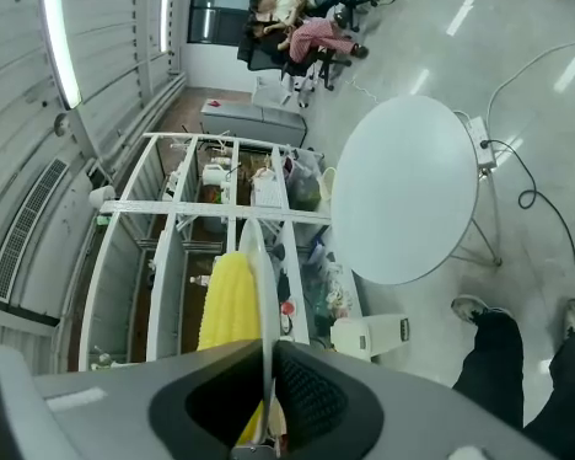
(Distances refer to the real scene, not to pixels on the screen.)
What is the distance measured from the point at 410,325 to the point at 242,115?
2.830 metres

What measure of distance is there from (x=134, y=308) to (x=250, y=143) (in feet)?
6.183

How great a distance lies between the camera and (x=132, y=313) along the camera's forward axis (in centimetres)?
112.0

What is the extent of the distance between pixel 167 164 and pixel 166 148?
0.394 m

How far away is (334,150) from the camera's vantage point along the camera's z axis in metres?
1.863

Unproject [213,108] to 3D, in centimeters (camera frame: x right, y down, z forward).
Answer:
(-96.2, -165.5, 218.3)

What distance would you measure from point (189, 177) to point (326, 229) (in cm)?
137.2

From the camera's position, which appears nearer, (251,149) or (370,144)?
(370,144)

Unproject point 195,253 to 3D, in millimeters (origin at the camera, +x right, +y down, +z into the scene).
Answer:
(-873, 218, 1631)

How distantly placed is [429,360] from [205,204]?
5.541 ft

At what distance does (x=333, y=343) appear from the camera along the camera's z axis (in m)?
0.963

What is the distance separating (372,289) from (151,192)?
2178 mm

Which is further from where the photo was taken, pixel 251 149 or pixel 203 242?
pixel 251 149

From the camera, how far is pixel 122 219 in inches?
42.62

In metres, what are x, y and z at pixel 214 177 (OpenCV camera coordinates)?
(-0.639, -0.473, 1.553)

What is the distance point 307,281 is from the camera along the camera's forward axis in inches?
60.89

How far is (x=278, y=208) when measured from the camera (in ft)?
4.693

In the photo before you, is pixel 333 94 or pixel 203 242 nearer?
pixel 203 242

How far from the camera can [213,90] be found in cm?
388.4

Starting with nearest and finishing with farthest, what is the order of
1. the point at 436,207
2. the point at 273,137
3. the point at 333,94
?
the point at 436,207
the point at 333,94
the point at 273,137

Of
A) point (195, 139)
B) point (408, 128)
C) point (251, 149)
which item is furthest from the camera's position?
point (251, 149)

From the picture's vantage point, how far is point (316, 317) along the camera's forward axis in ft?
4.861

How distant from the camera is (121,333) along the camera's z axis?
932 millimetres
